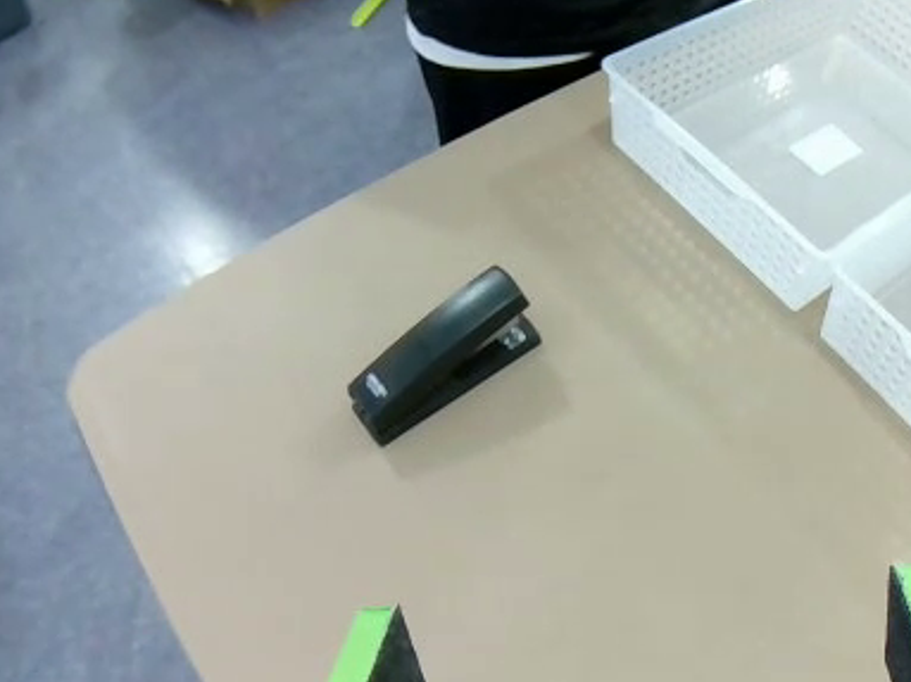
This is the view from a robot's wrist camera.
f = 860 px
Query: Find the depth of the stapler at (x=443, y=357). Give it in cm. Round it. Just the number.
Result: 48
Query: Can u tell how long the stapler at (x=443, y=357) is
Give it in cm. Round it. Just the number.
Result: 12
